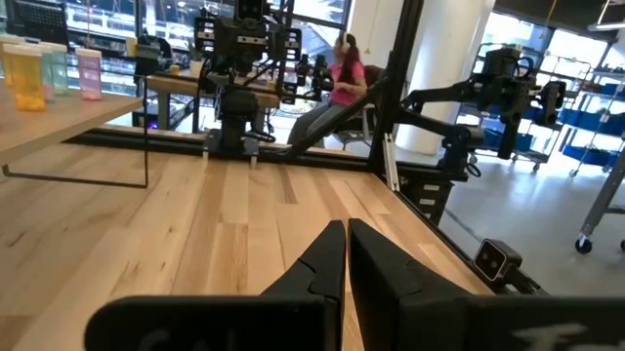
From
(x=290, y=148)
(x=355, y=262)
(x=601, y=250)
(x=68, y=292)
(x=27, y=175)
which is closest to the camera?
(x=355, y=262)

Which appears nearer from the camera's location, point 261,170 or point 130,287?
point 130,287

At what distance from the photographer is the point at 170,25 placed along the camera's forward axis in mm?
3791

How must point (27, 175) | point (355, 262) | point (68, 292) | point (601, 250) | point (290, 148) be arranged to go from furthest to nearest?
point (601, 250)
point (290, 148)
point (27, 175)
point (68, 292)
point (355, 262)

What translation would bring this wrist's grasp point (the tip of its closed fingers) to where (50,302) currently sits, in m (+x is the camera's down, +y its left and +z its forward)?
(0.092, 0.247, 0.170)

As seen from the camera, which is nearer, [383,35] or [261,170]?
[261,170]

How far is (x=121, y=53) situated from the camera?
3.75m

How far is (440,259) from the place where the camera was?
469 millimetres

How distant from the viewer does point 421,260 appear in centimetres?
45.7

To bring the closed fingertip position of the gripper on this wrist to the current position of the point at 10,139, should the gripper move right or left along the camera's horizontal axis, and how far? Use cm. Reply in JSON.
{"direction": "left", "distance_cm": 24.3}

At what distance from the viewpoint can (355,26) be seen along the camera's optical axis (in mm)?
4250

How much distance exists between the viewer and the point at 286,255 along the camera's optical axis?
0.41 m

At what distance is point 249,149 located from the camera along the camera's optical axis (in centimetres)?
73.4

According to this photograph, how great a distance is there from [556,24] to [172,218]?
558.4cm

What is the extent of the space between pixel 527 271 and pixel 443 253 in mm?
2155

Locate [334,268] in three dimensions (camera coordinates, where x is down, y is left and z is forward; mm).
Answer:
(20, -4, 70)

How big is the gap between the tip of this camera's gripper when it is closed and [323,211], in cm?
45.0

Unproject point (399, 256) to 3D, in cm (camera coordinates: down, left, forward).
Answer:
(1.9, -2.0, 7.6)

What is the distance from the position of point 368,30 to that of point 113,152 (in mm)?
4247

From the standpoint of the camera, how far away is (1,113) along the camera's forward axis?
0.29 m

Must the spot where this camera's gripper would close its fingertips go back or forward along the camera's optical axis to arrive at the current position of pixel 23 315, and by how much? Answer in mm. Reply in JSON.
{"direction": "forward", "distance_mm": 154}

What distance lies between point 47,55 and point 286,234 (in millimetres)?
353

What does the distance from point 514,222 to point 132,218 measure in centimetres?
329.7

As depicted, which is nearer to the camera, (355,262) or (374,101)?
(355,262)

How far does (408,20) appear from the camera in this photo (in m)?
0.70

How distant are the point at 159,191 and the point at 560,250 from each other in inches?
122.15

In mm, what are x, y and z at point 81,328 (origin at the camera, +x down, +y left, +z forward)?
(125, 196, 261)
